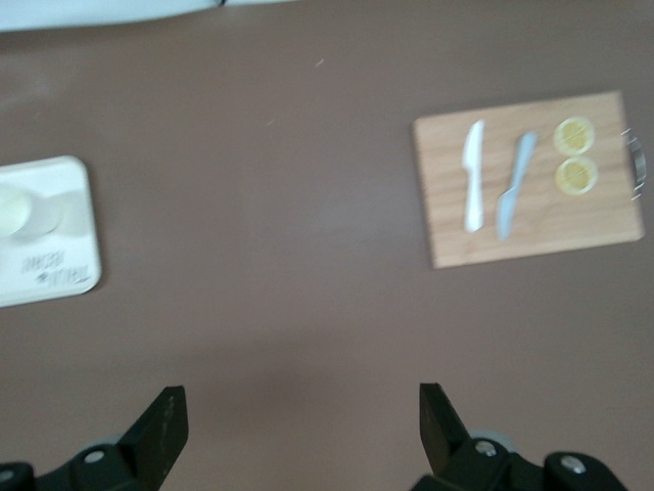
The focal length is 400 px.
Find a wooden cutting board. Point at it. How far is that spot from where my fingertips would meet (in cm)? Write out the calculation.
Where the fingertips would meet: pixel (303, 391), depth ≈ 16.4 cm
Wooden cutting board: pixel (553, 220), depth ≈ 61.9 cm
Ahead = object depth - fingertip depth = 61.9 - 16.4 = 45.5 cm
Right of the fingertips ≈ 36.4 cm
Down from the fingertips ≈ -10.2 cm
Distance = √(ahead² + right² + down²) = √(45.5² + 36.4² + (-10.2)²) = 59.2 cm
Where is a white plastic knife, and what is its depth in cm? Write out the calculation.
Position in the image: (473, 220)
Edge pixels: (472, 231), (473, 124)
Size in the image = √((473 - 472)² + (231 - 124)²) = 107 px
True size ≈ 17.0 cm
Depth = focal length · true size / size in the image = 400 · 17.0 / 107 = 63.6 cm
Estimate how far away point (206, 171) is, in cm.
63.9
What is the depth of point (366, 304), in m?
0.627
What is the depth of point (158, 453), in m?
0.124
